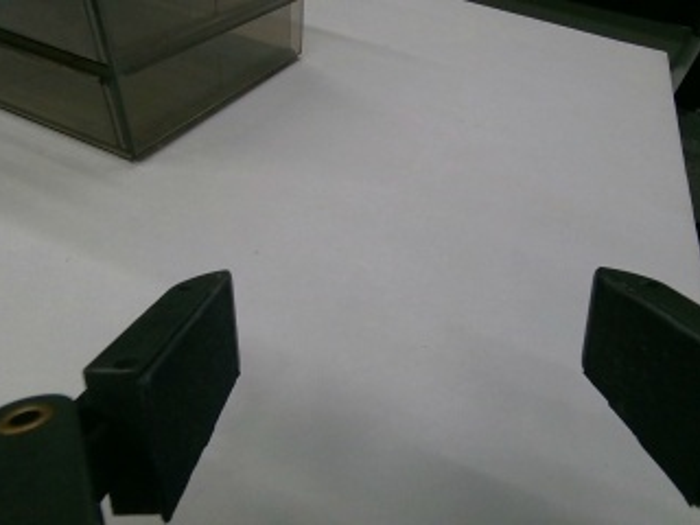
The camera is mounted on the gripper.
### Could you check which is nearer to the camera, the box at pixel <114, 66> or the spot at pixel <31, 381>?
The spot at pixel <31, 381>.

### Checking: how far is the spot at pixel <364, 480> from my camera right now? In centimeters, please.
Around 11.4 centimeters.

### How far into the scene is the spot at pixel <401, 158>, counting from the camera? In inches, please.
Around 8.4 inches.

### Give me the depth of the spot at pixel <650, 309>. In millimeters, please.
Around 75 millimeters.

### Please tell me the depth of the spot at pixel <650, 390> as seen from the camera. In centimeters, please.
Around 7.4 centimeters.

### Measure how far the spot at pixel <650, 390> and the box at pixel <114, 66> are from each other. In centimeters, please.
Around 18.1 centimeters.

